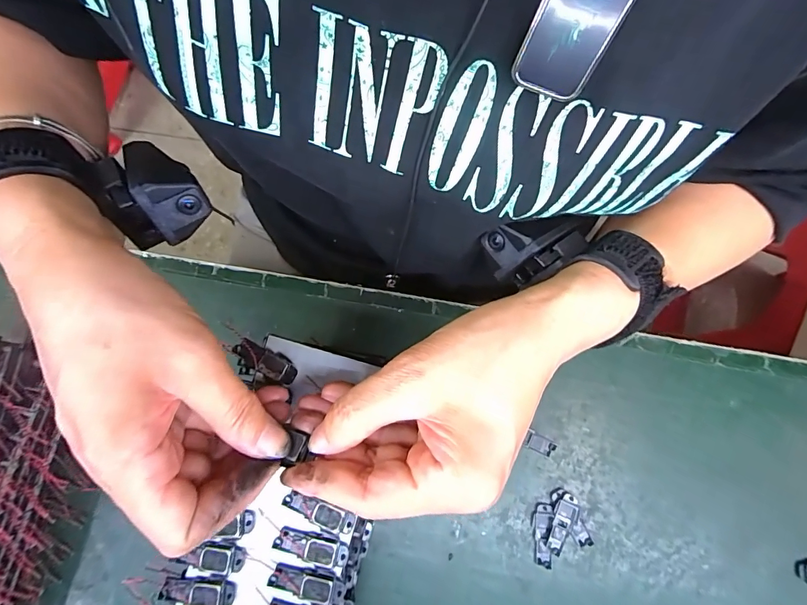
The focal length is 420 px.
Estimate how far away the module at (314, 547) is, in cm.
22.6
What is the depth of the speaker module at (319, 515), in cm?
22.9
